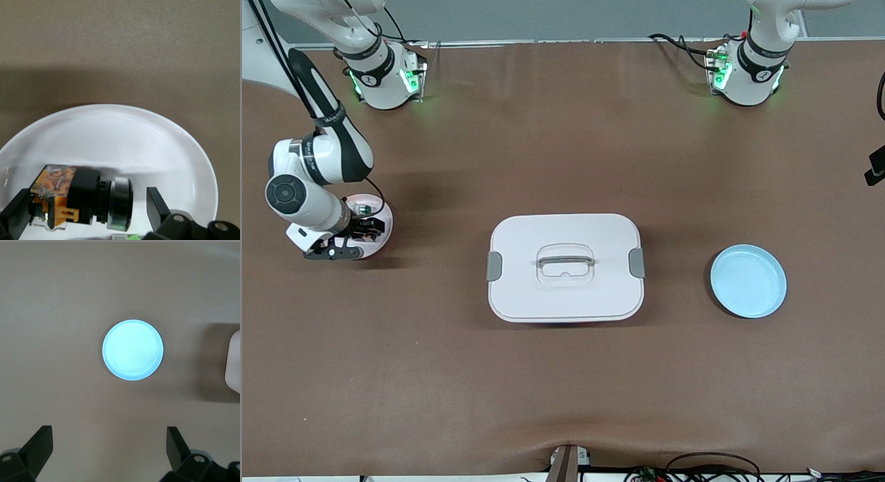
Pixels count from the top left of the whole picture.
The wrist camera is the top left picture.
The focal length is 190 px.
* **the orange switch located at 81,196 distance to camera (cm):** 12
